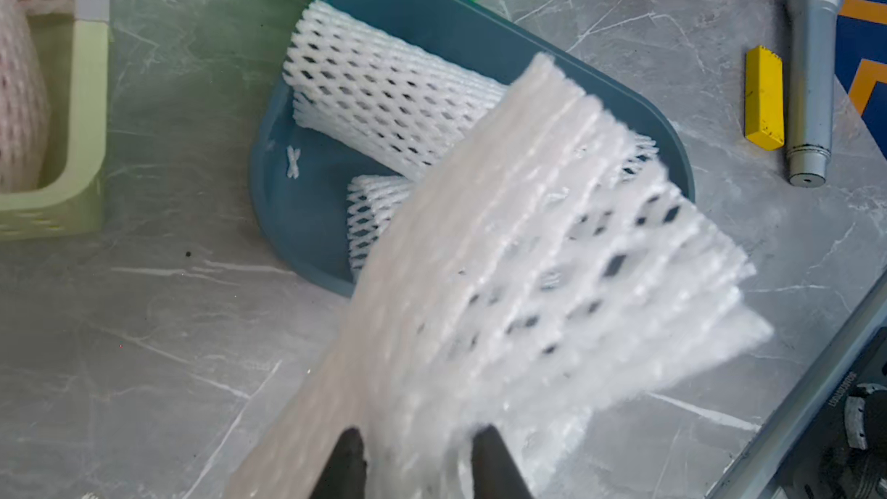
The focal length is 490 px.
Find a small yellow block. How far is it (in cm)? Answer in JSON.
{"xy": [764, 96], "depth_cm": 43.4}
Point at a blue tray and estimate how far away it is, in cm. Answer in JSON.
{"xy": [299, 201], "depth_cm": 26.5}
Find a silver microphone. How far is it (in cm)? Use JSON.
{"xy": [812, 66], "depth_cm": 45.0}
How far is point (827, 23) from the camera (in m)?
0.464
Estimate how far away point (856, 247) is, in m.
0.449
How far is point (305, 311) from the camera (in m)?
0.256
